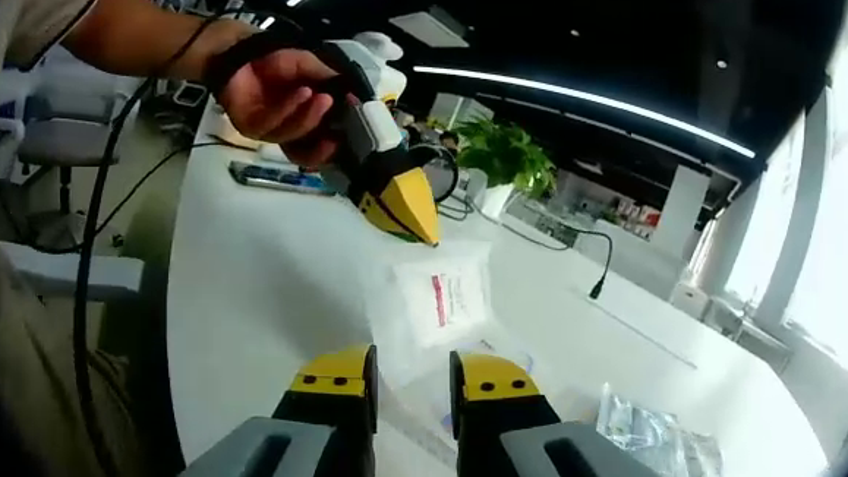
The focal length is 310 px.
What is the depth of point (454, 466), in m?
0.11
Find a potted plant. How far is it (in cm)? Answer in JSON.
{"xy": [501, 149], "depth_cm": 91.9}
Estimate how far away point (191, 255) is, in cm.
18.2
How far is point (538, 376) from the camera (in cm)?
20.8
